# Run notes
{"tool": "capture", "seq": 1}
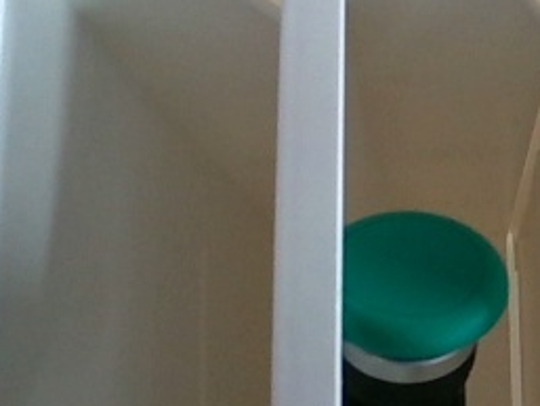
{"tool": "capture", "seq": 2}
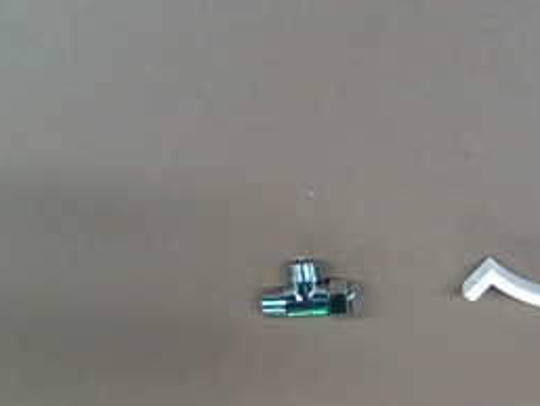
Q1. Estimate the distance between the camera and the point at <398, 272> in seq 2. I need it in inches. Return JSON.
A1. {"answer_in": 20.7}

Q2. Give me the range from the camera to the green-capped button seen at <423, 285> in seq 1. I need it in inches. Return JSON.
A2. {"answer_in": 6.0}

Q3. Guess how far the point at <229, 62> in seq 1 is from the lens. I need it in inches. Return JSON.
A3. {"answer_in": 9.3}

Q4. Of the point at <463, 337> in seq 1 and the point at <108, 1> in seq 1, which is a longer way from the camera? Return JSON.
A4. {"answer": "point at <108, 1> in seq 1"}

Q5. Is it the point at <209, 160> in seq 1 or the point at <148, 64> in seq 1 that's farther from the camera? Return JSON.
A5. {"answer": "point at <209, 160> in seq 1"}

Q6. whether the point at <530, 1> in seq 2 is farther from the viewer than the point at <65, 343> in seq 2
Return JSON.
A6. {"answer": false}

